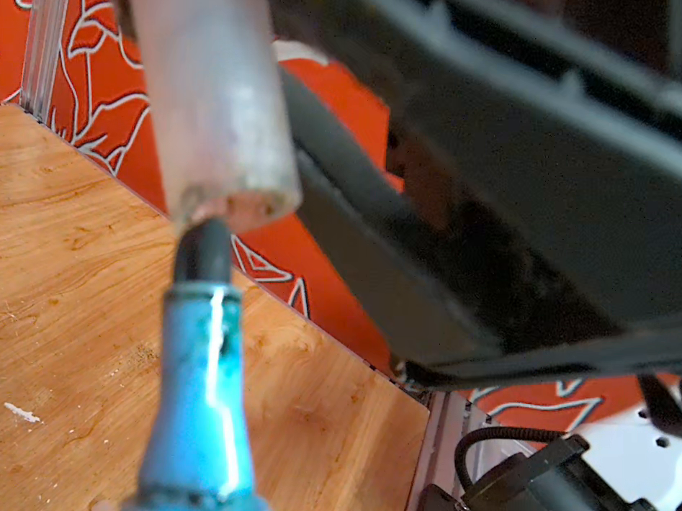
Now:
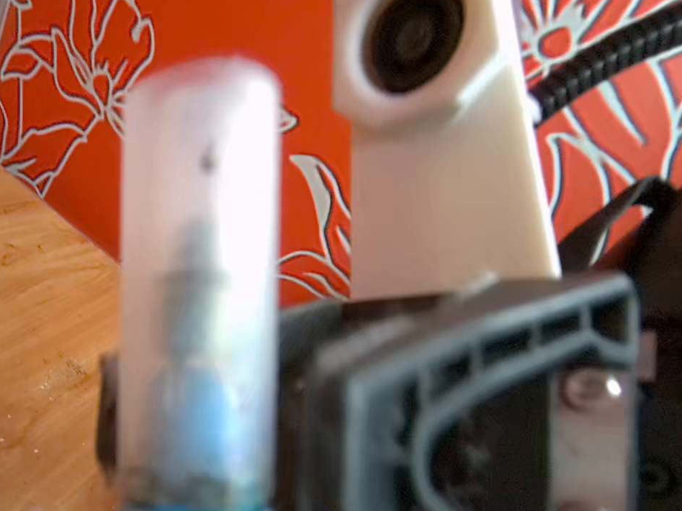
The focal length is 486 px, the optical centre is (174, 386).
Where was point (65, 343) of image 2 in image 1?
[136, 326]
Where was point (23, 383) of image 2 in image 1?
[93, 371]
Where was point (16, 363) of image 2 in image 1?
[87, 351]
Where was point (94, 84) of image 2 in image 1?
hidden
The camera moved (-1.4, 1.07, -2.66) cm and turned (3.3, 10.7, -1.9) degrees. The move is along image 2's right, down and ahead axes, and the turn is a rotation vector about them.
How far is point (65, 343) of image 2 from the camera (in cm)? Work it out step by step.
Same point in image 1: (136, 326)
Lens distortion: small
Corrected for the turn = (136, 326) rotated by (-3.3, -10.7, 1.9) degrees = (44, 350)
Parallax in x = 44 - 65 = -21 px
Pixels from centre = 44 - 174 = -130 px
Depth = (focal length * move right - pixels from centre * move ahead) / parallax = (486 * (-1.4) - (-130) * (-2.66)) / (-21) = (-680.4 - 345.8) / (-21) = -1026.2 / (-21) = 48.9 cm
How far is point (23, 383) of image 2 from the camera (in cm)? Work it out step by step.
Same point in image 1: (93, 371)
Lens distortion: small
Corrected for the turn = (93, 371) rotated by (-3.3, -10.7, 1.9) degrees = (-4, 395)
Parallax in x = -4 - 23 = -27 px
Pixels from centre = -4 - 174 = -178 px
Depth = (focal length * move right - pixels from centre * move ahead) / parallax = (486 * (-1.4) - (-178) * (-2.66)) / (-27) = (-680.4 - 473.48) / (-27) = -1153.88 / (-27) = 42.7 cm
